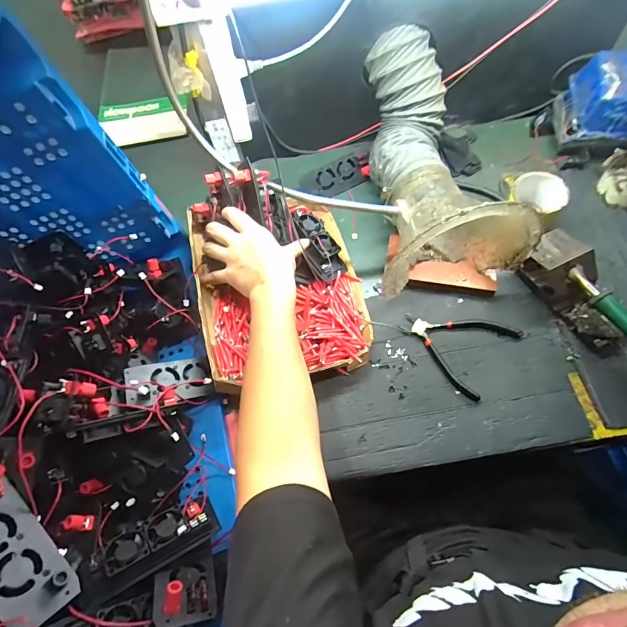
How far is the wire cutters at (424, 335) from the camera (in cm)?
56.7
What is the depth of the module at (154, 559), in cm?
41.0
